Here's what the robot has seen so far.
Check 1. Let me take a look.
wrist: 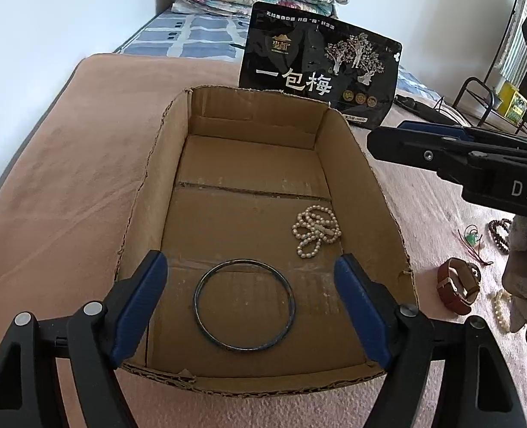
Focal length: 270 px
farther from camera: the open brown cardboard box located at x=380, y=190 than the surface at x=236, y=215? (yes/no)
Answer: no
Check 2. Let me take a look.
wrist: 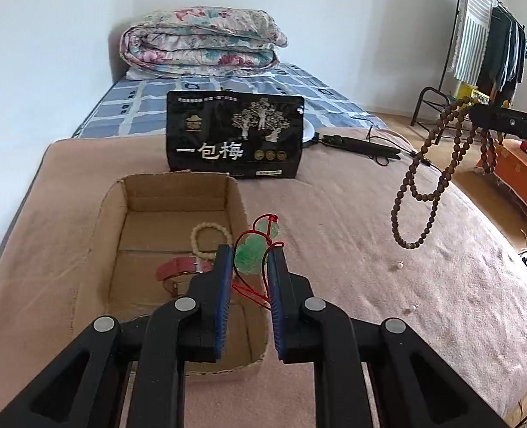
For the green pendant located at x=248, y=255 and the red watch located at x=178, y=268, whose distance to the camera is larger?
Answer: the red watch
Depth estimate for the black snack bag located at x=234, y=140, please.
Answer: 43 cm
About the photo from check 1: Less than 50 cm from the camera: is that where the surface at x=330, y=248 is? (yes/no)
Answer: yes
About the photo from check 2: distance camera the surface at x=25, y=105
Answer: 32 cm
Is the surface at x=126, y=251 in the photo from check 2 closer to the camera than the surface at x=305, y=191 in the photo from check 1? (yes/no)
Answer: no
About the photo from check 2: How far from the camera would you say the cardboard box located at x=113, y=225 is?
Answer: 31 cm
